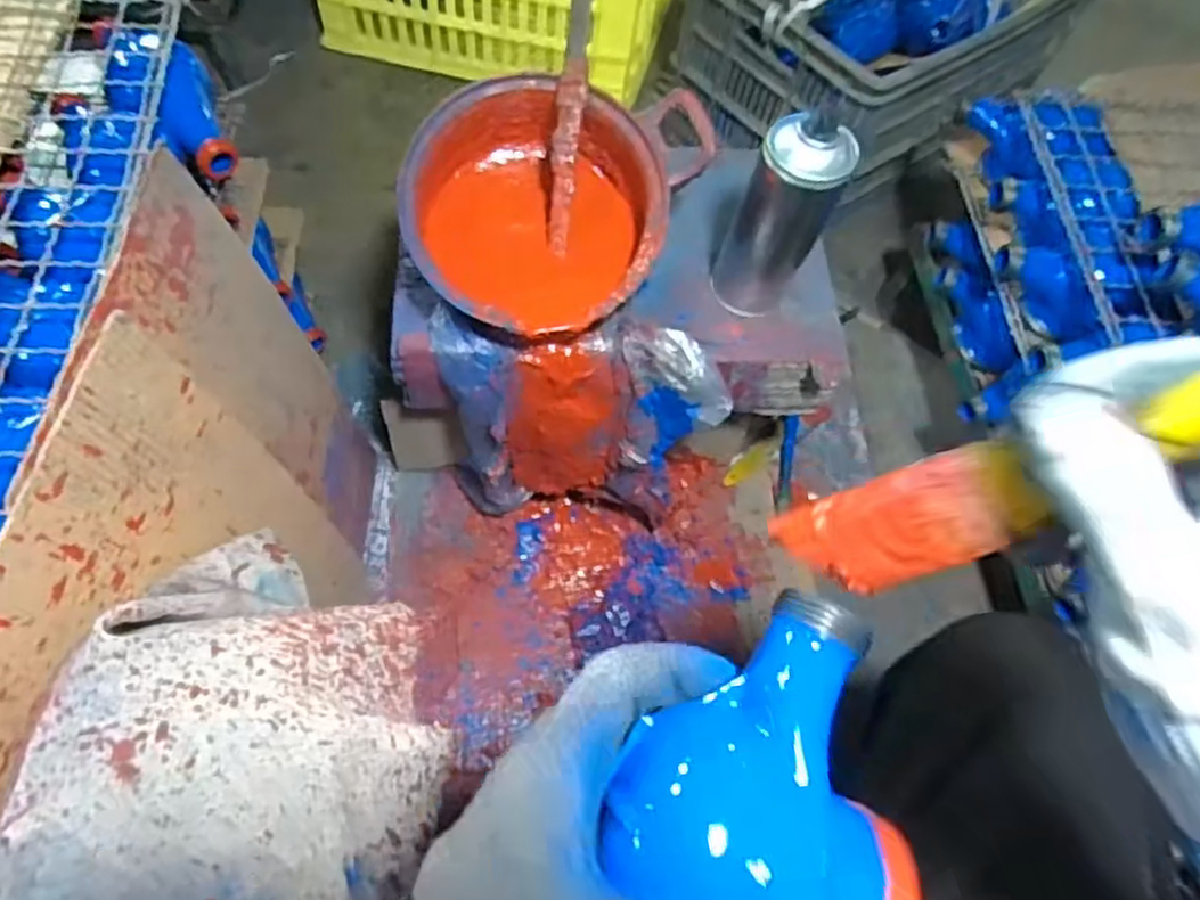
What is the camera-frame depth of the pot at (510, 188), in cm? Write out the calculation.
Edges: (407, 152), (716, 152)
True size across the line of sight ≈ 25.1 cm
Size in pixels = 716 − 407 = 309 px
Focal length ≈ 780 px
Depth = focal length × true size ÷ size in pixels = 780 × 25.1 ÷ 309 = 63.4 cm
